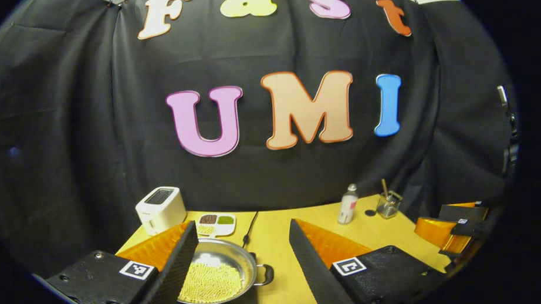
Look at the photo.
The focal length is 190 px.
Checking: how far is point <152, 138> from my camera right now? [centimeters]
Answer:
65.6 centimeters
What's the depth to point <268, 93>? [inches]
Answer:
24.2 inches
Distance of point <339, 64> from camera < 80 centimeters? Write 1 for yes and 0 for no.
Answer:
1
